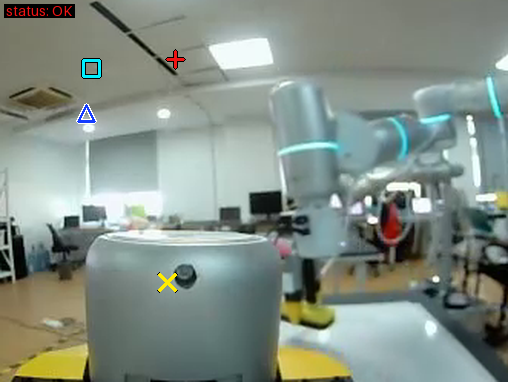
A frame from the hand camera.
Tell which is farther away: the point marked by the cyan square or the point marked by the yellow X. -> The point marked by the cyan square.
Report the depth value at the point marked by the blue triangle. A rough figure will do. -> 4.2 meters.
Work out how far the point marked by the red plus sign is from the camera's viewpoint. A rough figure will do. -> 3.3 meters.
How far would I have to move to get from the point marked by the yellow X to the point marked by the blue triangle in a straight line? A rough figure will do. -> 5.0 meters.
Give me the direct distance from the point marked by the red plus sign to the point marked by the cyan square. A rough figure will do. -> 1.0 meters.
